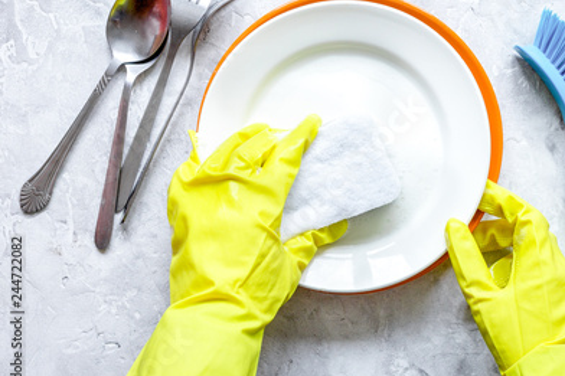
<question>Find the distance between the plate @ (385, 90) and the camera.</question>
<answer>It's roughly 578mm from the lens.</answer>
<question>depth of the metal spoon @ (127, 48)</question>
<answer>The depth is 597mm.</answer>
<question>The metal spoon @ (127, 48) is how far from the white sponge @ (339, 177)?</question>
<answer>Looks like 206mm.</answer>
